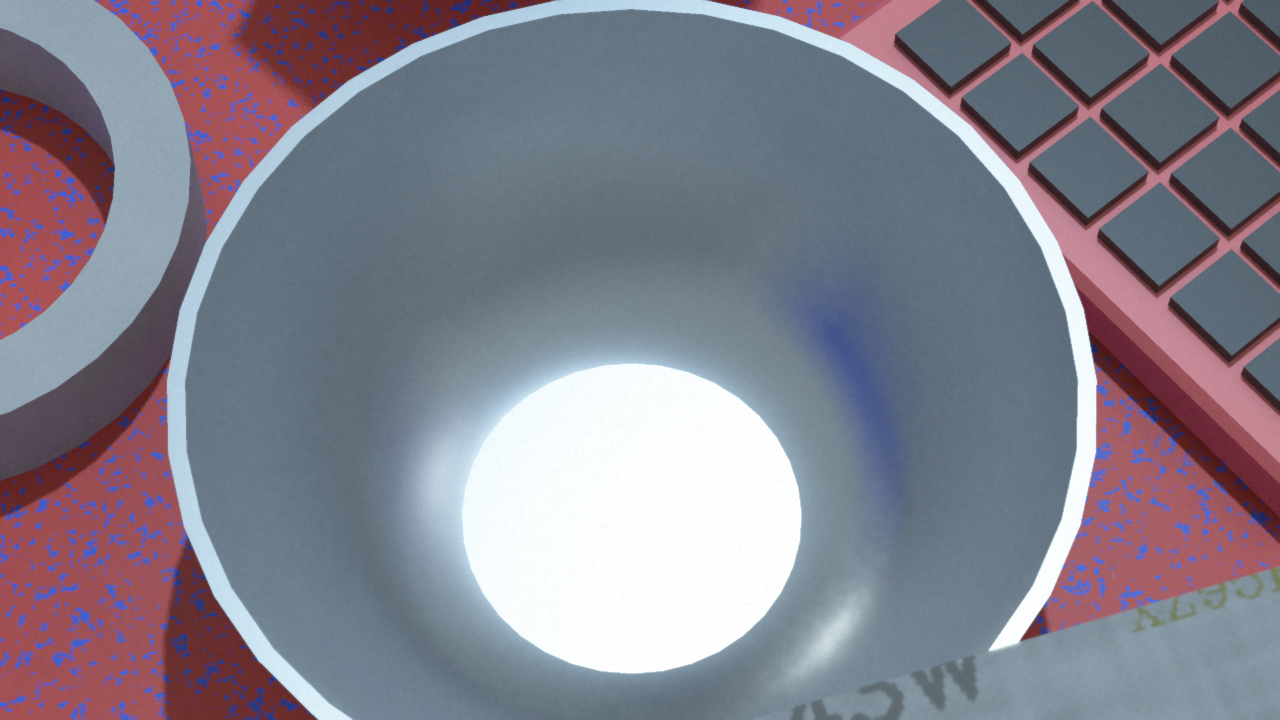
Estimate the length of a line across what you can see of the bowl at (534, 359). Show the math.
Physical span ~ 15.4 cm
Edge pixels: (171, 359), (1092, 359)
Span in the image = 1092 - 171 = 921 px
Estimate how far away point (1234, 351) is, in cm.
53.2
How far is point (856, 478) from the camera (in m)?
0.531
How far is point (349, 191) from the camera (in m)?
0.519
